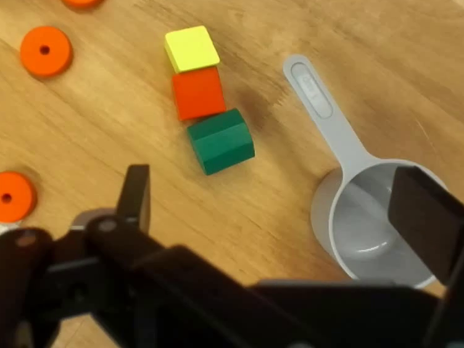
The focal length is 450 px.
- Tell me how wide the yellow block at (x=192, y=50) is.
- 3.2 centimetres
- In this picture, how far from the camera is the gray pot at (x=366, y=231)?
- 34.5 centimetres
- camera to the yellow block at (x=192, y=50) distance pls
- 31.0 centimetres
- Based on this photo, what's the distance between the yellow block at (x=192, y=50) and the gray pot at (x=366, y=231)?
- 19.0 centimetres
